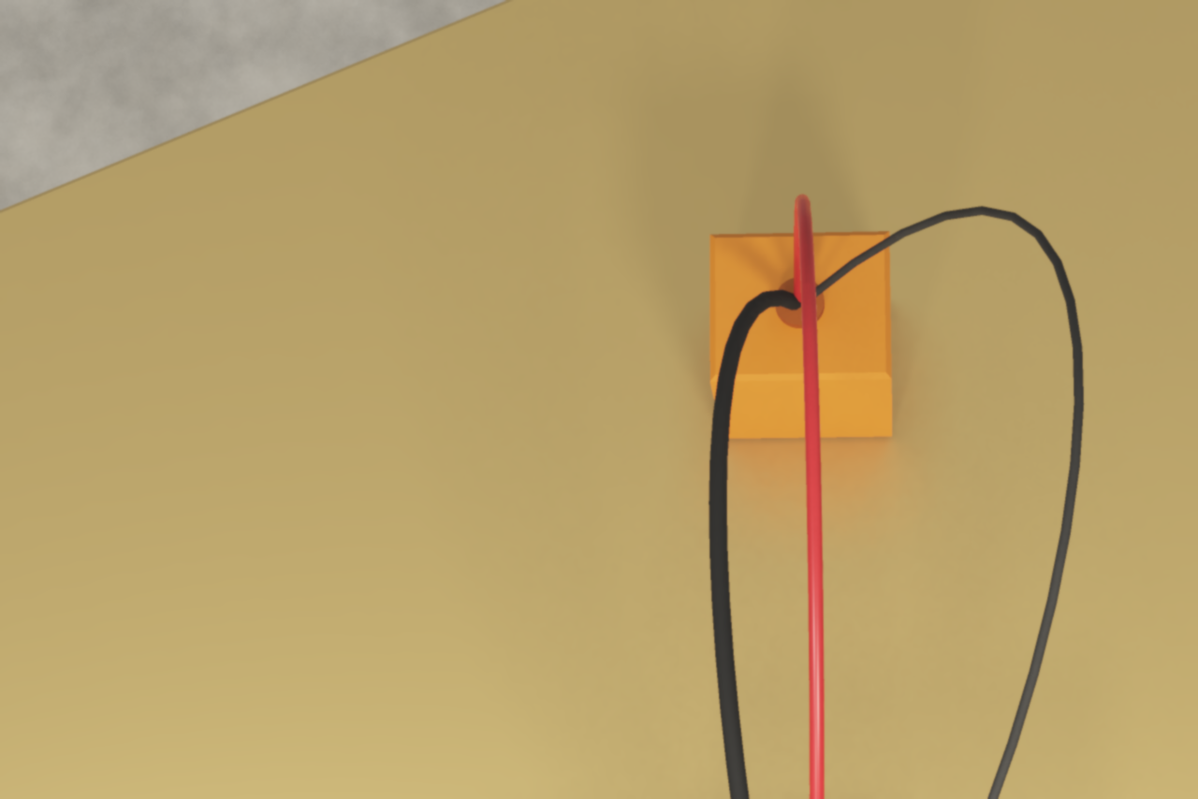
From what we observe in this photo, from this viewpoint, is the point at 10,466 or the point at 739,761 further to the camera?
the point at 10,466

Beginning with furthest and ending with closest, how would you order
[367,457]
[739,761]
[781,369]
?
[367,457] → [781,369] → [739,761]

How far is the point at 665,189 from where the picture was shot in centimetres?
133.3

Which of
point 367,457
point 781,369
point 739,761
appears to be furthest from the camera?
point 367,457

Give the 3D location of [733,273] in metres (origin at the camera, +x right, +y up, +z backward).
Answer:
(0.049, 0.046, -1.224)

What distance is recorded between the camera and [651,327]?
4.330ft

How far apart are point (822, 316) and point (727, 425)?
0.360 feet

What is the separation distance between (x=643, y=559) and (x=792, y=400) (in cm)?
9.8

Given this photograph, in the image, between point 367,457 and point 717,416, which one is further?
point 367,457

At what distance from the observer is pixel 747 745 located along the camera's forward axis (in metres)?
1.277

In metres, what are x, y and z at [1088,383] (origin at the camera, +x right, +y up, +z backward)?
(0.189, 0.006, -1.299)

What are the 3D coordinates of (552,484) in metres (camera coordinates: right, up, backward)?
(-0.018, -0.033, -1.308)

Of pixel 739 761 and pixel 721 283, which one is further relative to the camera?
pixel 721 283

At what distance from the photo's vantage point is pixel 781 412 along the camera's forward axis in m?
1.262

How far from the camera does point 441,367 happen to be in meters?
1.323

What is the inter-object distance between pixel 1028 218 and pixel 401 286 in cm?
24.8

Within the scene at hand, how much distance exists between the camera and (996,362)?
1305 millimetres

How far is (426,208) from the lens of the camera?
52.73 inches

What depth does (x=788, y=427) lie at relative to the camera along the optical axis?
128.5 cm

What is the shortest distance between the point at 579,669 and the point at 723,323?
15.8 centimetres

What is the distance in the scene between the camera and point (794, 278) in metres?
1.197

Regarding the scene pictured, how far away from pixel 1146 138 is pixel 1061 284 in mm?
297

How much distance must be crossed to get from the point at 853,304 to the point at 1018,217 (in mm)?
141
